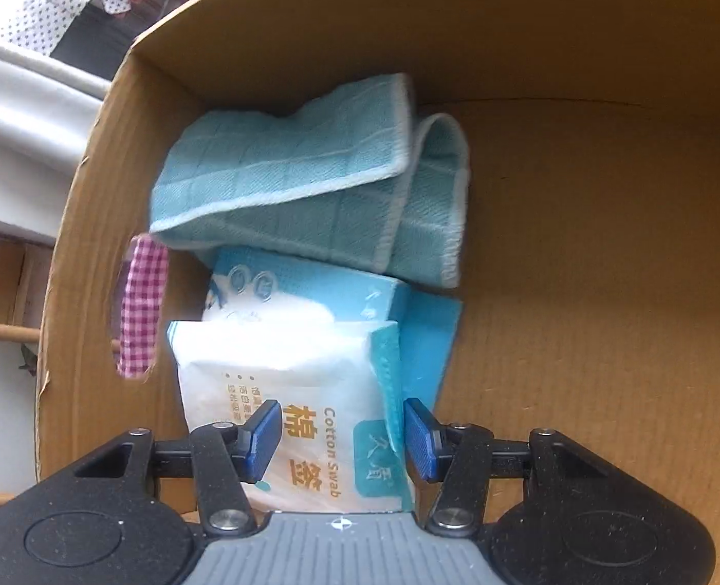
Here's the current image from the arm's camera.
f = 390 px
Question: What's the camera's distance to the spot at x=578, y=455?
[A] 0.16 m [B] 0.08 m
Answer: B

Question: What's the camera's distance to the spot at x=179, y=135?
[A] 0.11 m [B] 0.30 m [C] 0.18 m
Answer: C

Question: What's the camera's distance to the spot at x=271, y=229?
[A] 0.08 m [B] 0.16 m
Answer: B

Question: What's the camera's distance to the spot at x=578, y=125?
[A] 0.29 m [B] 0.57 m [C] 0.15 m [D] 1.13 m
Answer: C

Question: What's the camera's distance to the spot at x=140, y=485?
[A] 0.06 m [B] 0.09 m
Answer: A

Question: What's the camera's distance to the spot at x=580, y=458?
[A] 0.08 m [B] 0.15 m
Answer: A

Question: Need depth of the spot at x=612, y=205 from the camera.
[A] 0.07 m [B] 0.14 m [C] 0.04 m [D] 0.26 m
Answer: B

